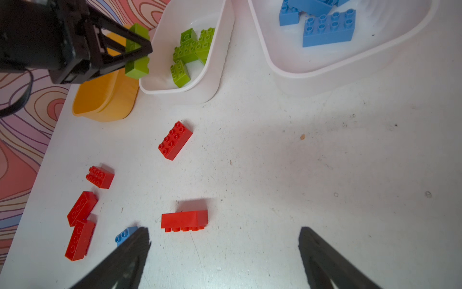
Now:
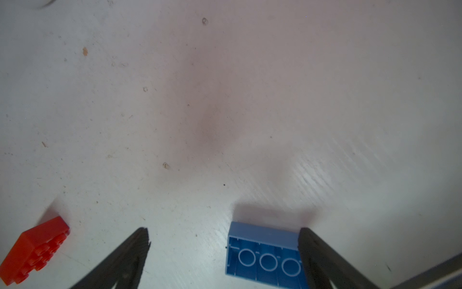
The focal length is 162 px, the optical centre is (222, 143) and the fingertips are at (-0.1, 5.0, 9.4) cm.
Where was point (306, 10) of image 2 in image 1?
out of view
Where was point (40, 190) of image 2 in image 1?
[207, 184]
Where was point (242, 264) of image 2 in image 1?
out of view
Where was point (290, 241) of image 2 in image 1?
out of view
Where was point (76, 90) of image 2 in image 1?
[278, 152]
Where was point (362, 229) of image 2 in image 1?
out of view
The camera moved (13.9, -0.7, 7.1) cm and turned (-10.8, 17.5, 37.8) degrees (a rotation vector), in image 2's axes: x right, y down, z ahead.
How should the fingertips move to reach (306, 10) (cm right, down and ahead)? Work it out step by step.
Same point in image 1: out of view, so can't triangulate
Depth by eye ≈ 12.2 cm
Right of the camera ≈ 6.4 cm
Down from the camera ≈ -9.4 cm
Offset = (right, down, depth) - fingertips = (6.4, -9.4, 12.2) - (-0.1, 5.0, 9.4) = (6.5, -14.4, 2.8) cm
Would closing now pinch that exact spot? no
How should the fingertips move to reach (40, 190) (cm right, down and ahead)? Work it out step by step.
Same point in image 1: (207, 184)
Lens distortion: small
With the camera's turn undone = (207, 184) rotated by (10.8, -17.5, -37.8) degrees = (179, 172)
Shift in x = 179 - 40 = 139 px
Pixels from centre = 179 - 222 = -43 px
Depth = (focal length × move right - pixels from centre × move ahead) / shift = (162 × 13.9 - (-43) × 7.1) / 139 = (2251.8 - (-305.3)) / 139 = 2557.1 / 139 = 18.4 cm
Right of the camera ≈ -20.6 cm
Down from the camera ≈ 5.0 cm
Offset = (right, down, depth) - fingertips = (-20.6, 5.0, 18.4) - (-0.1, 5.0, 9.4) = (-20.5, 0.0, 9.0) cm
Would closing now pinch that exact spot? no
